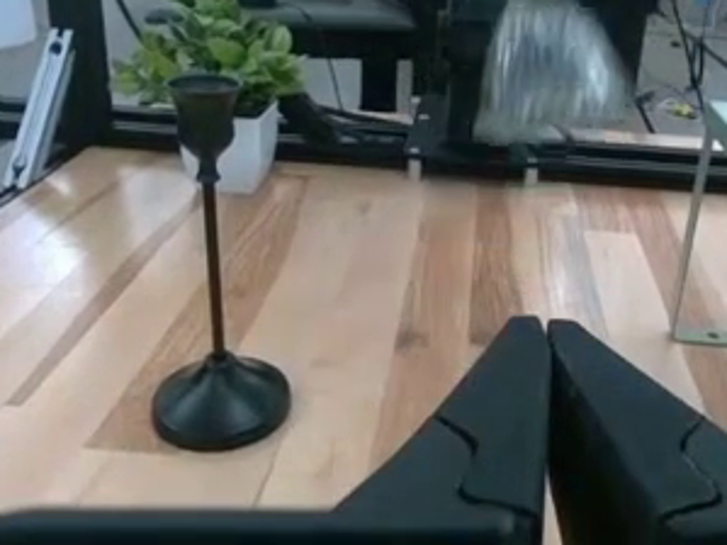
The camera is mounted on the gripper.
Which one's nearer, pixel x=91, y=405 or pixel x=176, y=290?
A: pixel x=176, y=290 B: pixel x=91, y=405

B

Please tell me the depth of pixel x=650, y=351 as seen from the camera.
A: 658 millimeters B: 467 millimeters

B

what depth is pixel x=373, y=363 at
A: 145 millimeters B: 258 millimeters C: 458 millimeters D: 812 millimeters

C

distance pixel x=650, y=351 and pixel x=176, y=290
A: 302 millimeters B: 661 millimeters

A

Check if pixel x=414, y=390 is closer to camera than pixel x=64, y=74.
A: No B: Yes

B

